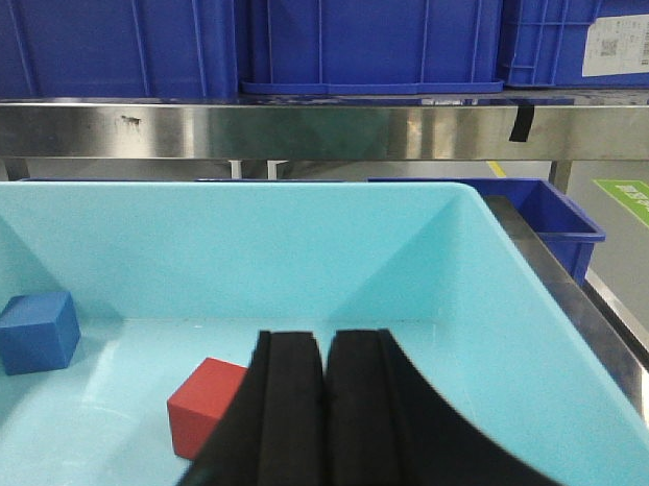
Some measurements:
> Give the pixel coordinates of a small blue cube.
35,330
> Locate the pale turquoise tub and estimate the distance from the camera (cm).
427,253, 34.4 centimetres
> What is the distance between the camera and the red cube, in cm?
approximately 24.5 centimetres
